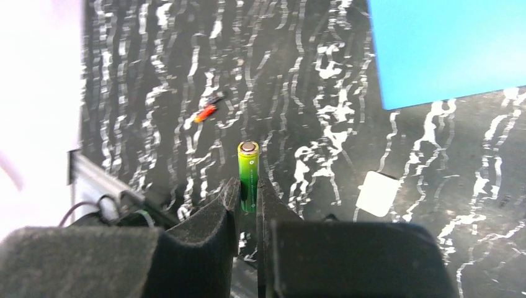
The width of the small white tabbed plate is 3.9 centimeters.
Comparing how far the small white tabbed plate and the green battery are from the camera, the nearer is the green battery.
